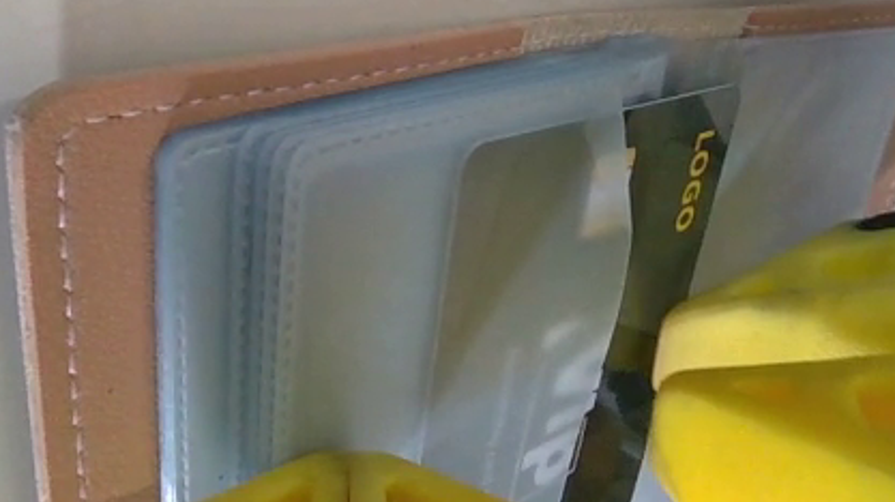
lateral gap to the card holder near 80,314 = left: 24 mm
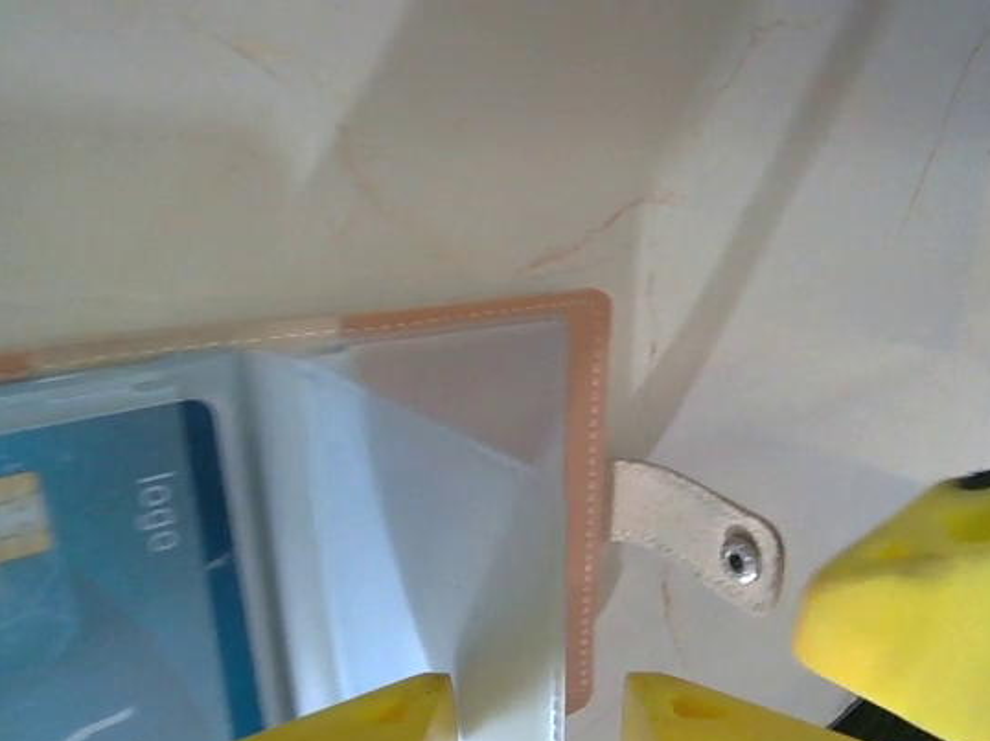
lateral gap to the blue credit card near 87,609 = left: 61 mm
